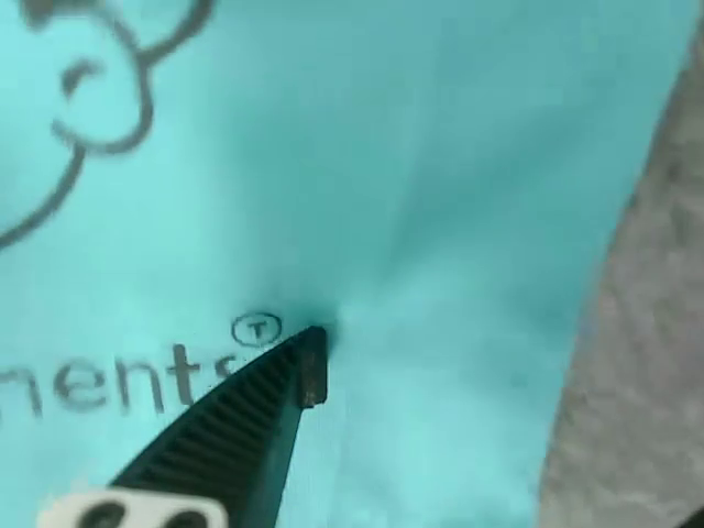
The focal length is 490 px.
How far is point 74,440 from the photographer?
14.3 centimetres

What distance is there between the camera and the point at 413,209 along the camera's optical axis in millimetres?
116

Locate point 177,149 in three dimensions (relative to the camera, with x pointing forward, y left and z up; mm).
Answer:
(111, 41, 26)

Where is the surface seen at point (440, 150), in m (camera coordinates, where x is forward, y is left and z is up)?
(0.110, -0.017, 0.025)

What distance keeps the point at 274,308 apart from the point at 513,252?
2.44 inches

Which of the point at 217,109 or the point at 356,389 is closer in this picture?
the point at 217,109

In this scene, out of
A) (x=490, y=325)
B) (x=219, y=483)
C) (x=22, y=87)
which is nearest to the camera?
(x=219, y=483)

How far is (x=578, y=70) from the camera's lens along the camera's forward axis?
0.335 ft

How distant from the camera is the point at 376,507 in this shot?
0.16m

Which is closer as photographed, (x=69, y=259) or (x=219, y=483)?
(x=219, y=483)

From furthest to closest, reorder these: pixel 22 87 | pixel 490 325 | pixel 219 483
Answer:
pixel 490 325
pixel 22 87
pixel 219 483

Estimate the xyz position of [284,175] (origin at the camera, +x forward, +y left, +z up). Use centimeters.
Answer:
(11.3, 1.8, 2.0)

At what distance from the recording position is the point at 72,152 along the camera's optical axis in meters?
0.11

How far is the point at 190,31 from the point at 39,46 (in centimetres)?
3.2

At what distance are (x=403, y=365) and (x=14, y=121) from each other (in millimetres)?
110

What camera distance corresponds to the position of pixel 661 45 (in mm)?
100

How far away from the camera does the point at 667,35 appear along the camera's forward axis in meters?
0.10

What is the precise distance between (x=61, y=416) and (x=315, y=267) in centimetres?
8.5

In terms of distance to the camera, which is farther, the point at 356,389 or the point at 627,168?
the point at 356,389

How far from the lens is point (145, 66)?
4.05 inches

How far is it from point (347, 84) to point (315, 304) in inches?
2.16

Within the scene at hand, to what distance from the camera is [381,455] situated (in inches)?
6.05

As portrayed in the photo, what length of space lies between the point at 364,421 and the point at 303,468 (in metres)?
0.03
